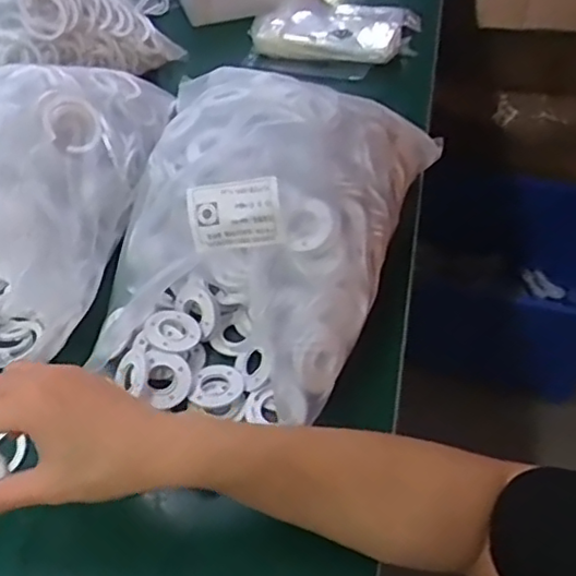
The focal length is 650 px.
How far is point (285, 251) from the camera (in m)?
0.478
